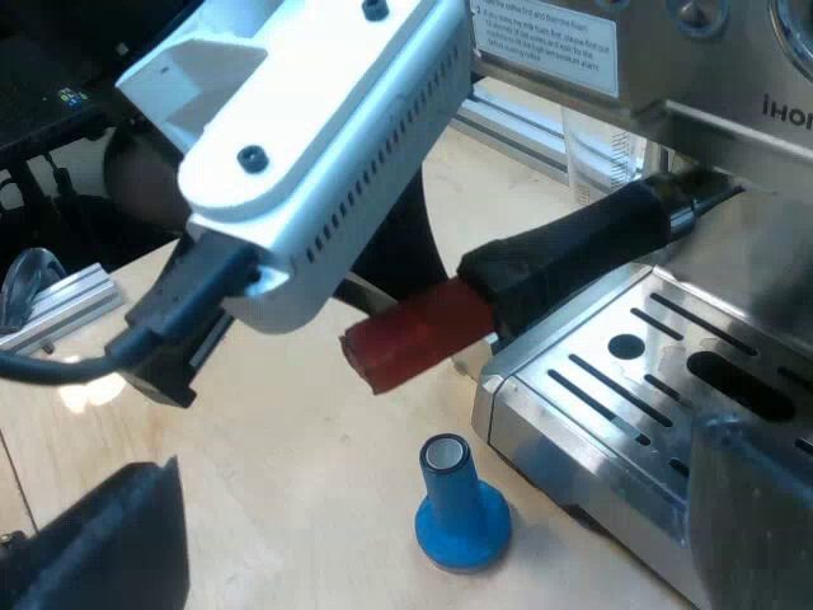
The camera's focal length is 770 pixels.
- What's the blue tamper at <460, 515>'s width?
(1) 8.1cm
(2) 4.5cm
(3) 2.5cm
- (2)
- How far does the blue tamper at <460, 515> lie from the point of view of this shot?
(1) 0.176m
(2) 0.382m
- (2)
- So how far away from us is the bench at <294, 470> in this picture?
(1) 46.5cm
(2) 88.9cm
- (1)
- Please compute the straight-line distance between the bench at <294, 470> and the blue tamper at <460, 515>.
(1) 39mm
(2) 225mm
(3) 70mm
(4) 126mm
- (4)
